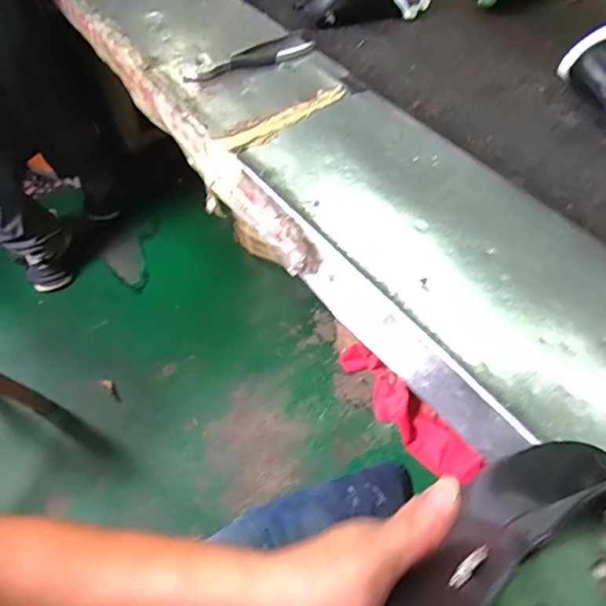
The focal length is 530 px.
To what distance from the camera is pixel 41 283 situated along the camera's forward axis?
1.337m

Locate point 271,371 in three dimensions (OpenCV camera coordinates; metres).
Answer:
(-0.071, 0.156, 1.206)

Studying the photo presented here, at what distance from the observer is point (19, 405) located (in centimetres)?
115.2

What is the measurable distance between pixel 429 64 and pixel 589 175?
0.301m

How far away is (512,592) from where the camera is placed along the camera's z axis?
0.682 ft

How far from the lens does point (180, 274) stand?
1375 millimetres

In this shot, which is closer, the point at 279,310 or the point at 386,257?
the point at 386,257

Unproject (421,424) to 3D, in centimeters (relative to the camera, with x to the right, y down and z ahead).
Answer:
(25.2, 25.7, 112.1)

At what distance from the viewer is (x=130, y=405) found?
3.889 ft

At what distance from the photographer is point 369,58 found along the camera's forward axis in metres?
0.816

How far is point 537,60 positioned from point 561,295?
47.3cm

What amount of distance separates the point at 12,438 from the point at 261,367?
55.5cm

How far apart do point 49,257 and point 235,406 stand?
1.978 feet

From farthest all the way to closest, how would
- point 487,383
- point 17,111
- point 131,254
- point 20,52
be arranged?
point 131,254 > point 17,111 > point 20,52 > point 487,383

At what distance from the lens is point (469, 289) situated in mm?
505

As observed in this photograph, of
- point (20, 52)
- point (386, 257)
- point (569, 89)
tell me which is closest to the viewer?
point (386, 257)

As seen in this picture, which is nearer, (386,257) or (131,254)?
(386,257)

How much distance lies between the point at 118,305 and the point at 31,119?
0.476m

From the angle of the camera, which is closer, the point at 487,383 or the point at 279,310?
the point at 487,383

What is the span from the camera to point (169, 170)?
149.5 centimetres

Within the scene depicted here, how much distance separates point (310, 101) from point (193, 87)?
0.168 m

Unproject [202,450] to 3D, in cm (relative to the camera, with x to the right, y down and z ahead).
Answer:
(-21.4, 31.2, 112.2)

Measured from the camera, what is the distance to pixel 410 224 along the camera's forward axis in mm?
557
